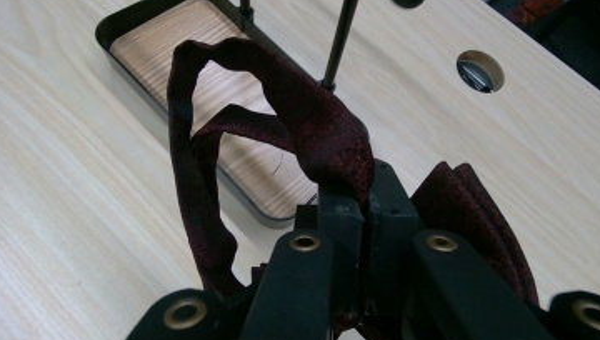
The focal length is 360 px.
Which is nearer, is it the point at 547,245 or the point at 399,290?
the point at 399,290

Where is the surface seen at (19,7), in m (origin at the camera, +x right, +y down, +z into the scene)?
(-0.224, -0.130, 0.297)

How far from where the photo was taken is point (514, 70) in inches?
13.45

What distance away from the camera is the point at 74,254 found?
0.235 metres

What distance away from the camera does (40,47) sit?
0.287 metres

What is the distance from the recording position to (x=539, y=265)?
26.9 centimetres

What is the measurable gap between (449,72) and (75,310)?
34.1 cm

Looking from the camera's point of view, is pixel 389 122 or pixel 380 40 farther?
pixel 380 40

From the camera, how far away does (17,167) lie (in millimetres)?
251

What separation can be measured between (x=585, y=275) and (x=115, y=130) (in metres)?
0.374

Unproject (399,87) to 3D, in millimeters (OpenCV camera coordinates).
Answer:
(88, -73, 315)

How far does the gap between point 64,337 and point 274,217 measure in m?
0.139

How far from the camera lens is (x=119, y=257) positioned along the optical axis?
237 millimetres

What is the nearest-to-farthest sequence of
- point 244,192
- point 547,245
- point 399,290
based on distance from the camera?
1. point 399,290
2. point 244,192
3. point 547,245

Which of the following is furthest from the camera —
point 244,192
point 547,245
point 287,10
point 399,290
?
point 287,10

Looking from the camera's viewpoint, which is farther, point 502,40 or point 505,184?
point 502,40

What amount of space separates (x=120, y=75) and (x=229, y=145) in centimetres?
10.3

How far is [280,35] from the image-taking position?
12.55 inches

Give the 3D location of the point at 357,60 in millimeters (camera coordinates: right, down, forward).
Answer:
(52, -98, 321)

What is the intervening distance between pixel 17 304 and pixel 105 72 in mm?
167

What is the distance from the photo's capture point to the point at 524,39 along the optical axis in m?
0.359

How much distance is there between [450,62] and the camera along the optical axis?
0.334 meters

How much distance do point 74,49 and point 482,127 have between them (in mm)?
343
